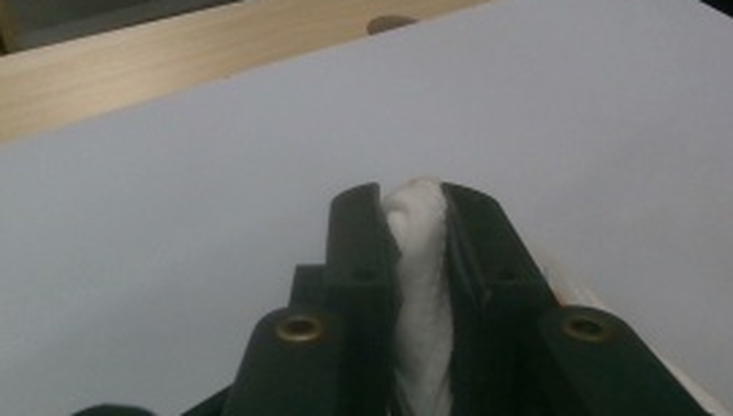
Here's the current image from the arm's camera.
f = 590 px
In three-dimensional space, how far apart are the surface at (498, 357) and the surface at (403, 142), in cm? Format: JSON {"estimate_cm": 23.4}
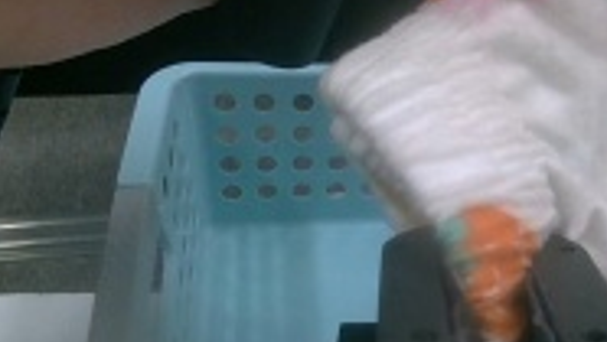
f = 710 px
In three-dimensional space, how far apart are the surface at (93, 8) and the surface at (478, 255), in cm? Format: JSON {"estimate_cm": 9.5}
